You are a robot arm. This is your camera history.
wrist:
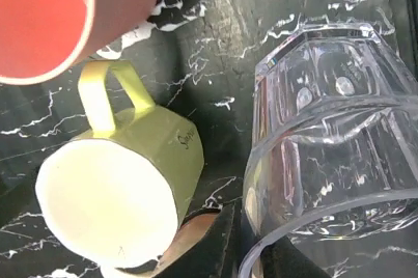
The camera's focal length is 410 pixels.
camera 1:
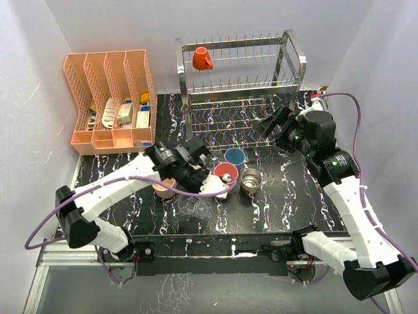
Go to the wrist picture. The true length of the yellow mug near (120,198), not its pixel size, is 11.1 centimeters.
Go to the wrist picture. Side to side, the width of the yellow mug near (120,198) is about 7.7 centimeters.
